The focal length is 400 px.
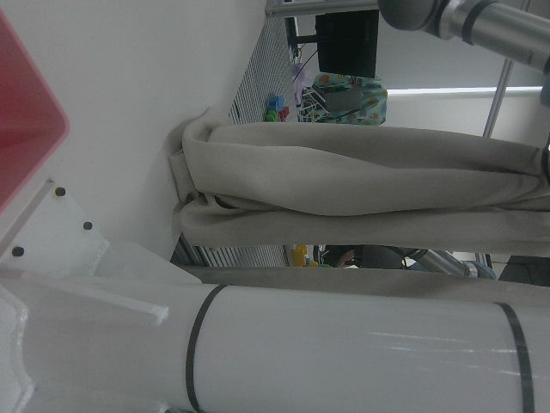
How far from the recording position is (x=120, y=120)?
19.84 inches

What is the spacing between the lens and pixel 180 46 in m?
0.66

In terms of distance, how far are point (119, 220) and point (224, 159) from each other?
6.75 inches

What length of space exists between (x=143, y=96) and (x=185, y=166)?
0.12 m

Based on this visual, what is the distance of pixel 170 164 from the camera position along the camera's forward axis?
616 millimetres

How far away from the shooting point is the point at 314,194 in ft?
1.78

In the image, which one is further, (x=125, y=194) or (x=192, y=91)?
(x=192, y=91)

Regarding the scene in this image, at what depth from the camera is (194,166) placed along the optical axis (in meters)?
0.60

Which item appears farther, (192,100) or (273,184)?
(192,100)

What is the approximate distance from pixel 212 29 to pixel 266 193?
0.42m

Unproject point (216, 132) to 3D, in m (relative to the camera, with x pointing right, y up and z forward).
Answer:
(-0.097, 0.121, 0.647)

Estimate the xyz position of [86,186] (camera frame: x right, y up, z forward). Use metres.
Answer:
(-0.212, 0.022, 0.442)

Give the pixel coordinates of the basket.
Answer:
(22, 121)

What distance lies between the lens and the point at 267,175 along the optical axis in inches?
22.09

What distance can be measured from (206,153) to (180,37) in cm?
22.0

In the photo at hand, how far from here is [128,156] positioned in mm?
520

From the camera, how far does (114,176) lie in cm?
49.3
